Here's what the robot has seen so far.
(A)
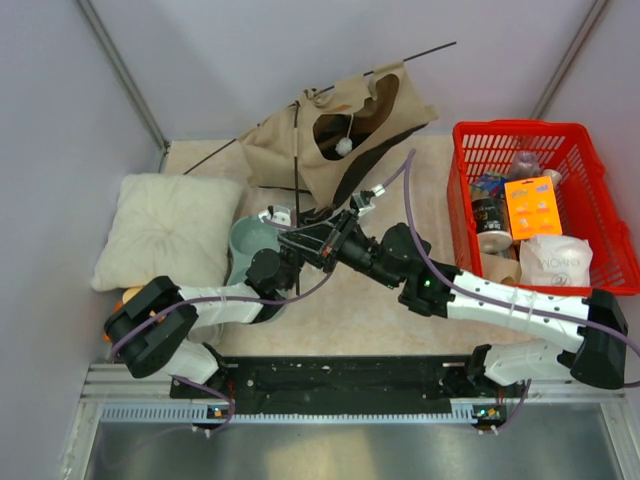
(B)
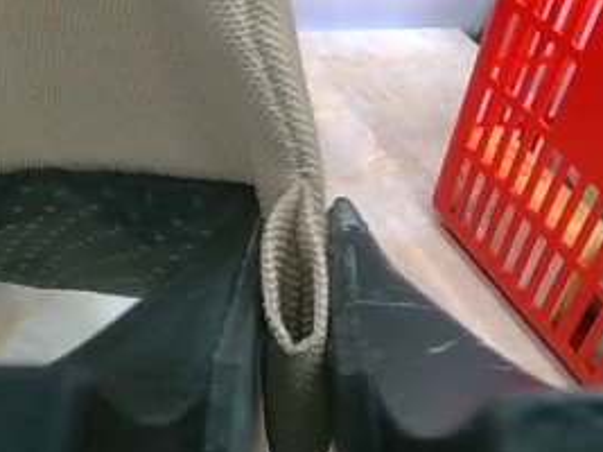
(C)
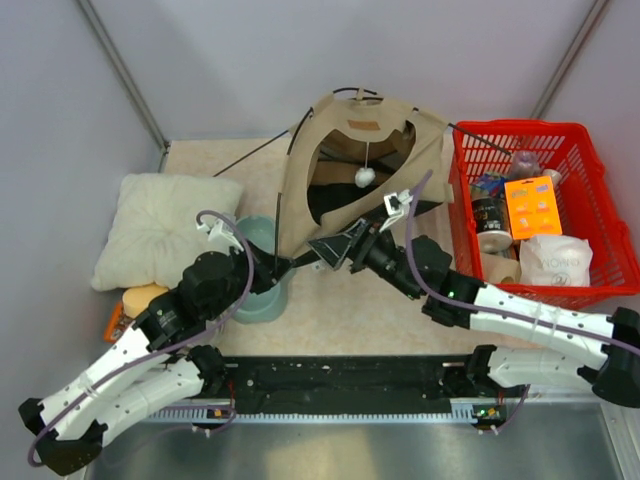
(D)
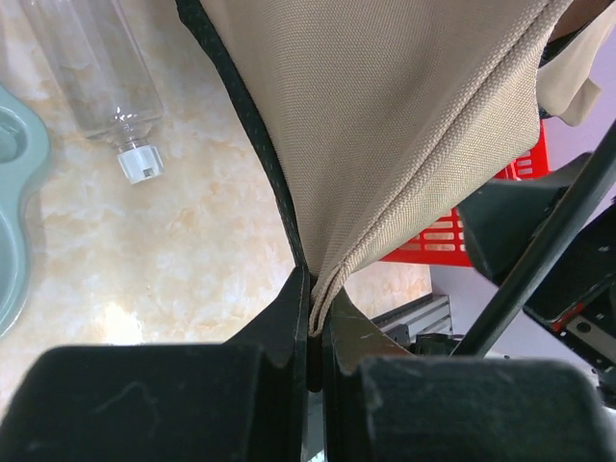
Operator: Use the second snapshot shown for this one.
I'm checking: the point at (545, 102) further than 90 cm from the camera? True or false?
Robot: False.
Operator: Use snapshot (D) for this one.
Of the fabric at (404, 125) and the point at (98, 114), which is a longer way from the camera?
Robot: The point at (98, 114).
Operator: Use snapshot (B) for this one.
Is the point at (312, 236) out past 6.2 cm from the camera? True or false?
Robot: True.
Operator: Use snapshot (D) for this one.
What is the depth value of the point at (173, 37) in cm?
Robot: 39.1 cm.
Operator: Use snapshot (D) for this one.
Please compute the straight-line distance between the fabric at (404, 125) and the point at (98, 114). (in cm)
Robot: 30.6 cm.
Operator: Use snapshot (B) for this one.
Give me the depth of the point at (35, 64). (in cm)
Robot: 14.4 cm.
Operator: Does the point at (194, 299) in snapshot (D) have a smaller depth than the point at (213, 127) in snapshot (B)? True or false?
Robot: False.
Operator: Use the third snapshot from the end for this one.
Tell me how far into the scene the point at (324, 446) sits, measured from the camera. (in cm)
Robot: 11.9 cm.
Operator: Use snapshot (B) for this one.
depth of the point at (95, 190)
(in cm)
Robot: 15.5 cm.
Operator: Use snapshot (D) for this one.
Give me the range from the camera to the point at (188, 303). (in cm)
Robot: 37.6 cm.
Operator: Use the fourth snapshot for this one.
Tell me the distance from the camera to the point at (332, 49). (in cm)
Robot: 11.3 cm.
